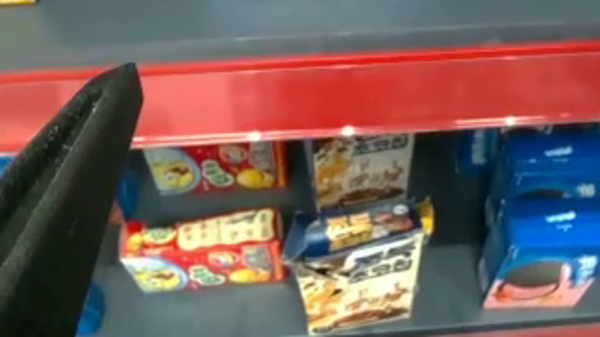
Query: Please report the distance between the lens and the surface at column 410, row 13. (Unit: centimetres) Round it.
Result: 26 centimetres
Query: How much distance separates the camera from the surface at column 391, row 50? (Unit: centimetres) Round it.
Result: 26 centimetres
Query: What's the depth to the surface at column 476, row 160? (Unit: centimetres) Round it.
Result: 64 centimetres
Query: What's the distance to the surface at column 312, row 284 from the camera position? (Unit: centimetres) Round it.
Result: 50 centimetres
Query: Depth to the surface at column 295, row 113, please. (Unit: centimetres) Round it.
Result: 26 centimetres
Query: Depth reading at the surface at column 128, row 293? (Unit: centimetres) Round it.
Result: 61 centimetres
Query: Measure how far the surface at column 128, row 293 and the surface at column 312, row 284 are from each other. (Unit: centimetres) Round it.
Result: 21 centimetres
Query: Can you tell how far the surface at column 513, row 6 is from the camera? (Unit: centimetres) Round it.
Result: 26 centimetres
